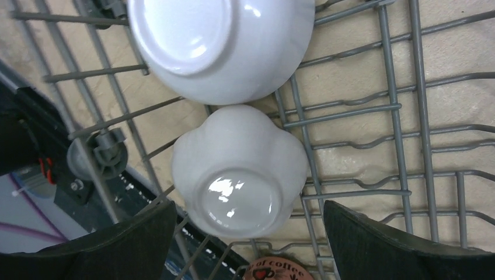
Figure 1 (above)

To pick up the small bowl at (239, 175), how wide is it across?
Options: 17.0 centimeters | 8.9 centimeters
8.9 centimeters

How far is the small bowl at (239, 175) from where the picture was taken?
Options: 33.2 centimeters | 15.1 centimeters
15.1 centimeters

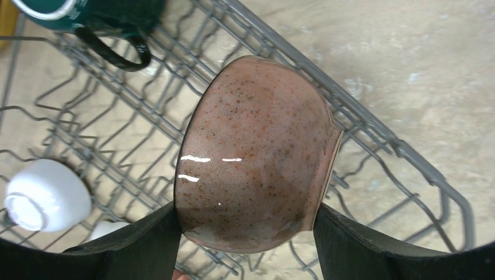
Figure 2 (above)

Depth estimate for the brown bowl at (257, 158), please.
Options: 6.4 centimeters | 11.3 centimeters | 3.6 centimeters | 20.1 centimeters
11.3 centimeters

